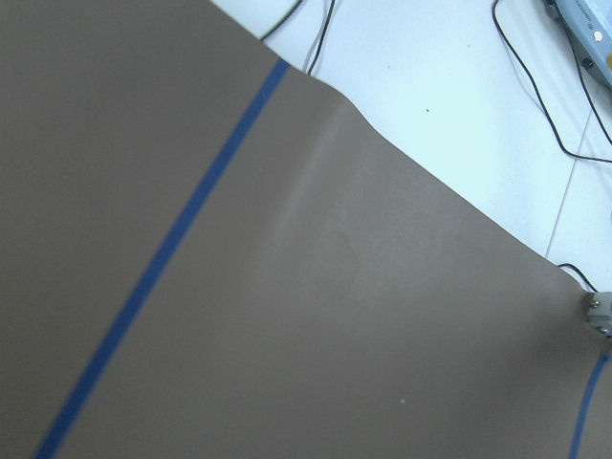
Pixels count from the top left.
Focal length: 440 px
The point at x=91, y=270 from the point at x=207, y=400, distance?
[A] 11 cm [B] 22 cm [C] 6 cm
[A] 11 cm

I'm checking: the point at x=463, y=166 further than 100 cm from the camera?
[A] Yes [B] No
[B] No

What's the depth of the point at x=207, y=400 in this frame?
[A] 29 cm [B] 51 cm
[A] 29 cm

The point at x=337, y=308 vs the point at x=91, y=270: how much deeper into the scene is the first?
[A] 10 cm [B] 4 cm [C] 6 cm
[C] 6 cm

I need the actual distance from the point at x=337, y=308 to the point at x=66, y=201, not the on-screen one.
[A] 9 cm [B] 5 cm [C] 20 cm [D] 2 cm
[C] 20 cm

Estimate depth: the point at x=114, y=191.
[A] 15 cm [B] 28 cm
[B] 28 cm

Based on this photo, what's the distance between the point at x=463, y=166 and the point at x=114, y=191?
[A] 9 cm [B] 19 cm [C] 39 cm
[C] 39 cm

